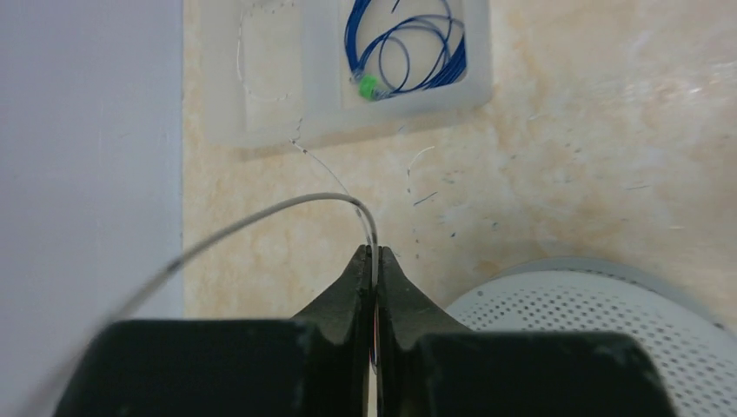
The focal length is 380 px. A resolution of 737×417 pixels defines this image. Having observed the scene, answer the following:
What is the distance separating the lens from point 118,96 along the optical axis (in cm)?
48.6

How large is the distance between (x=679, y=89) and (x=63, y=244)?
607 millimetres

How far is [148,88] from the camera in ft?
1.69

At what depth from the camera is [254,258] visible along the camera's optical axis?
1.445 feet

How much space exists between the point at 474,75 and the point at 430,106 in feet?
0.15

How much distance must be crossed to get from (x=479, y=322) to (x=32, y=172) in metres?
0.50

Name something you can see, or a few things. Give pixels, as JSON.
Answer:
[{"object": "hair-thin whitish cable", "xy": [325, 167]}]

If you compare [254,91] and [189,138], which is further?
[189,138]

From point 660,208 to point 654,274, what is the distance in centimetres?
4.1

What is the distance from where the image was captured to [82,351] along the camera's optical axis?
1.500 ft

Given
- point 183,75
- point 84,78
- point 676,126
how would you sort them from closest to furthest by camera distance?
point 676,126, point 84,78, point 183,75

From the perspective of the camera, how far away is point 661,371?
180 mm

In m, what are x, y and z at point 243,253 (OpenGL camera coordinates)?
(-0.157, -0.054, -0.450)

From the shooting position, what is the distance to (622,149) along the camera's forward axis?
0.24 meters

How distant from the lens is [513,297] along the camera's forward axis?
21.8cm

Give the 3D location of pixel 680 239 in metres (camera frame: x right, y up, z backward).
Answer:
(0.188, -0.019, -0.228)

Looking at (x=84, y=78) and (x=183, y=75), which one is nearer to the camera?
(x=84, y=78)

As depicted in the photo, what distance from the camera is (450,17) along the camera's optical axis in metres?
0.30
